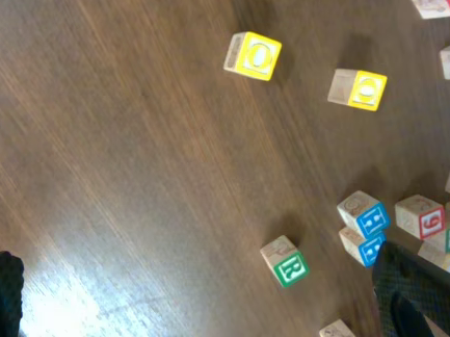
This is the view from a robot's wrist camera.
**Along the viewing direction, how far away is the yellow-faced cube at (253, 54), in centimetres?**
25.7 cm

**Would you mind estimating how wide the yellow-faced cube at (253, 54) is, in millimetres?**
39 mm

